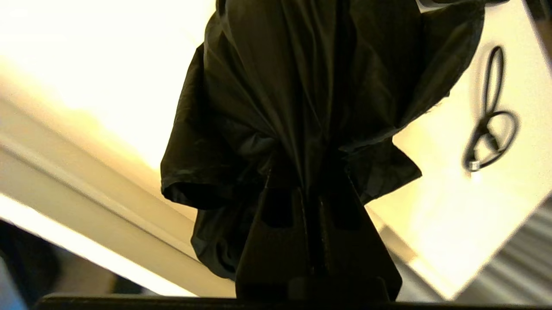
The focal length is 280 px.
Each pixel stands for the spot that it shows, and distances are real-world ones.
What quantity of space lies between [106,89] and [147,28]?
84mm

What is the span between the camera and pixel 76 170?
0.304 m

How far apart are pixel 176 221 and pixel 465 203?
15.46 inches

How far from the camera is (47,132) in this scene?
31.0 cm

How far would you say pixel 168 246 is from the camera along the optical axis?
32.7cm

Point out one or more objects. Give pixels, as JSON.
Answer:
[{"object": "thin black cable", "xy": [490, 141]}]

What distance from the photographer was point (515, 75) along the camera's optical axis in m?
0.336

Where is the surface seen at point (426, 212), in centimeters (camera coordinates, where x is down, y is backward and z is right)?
(7.4, -35.5, 19.4)

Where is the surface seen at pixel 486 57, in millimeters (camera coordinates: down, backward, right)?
(-112, -315, 242)

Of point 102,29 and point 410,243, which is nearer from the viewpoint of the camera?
point 102,29

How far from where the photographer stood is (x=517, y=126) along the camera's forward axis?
363 mm

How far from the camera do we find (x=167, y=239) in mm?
332

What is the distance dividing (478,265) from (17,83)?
25.81 inches

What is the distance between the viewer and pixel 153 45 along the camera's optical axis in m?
0.316

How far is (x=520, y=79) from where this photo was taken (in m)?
0.341

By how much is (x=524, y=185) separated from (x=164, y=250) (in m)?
0.507
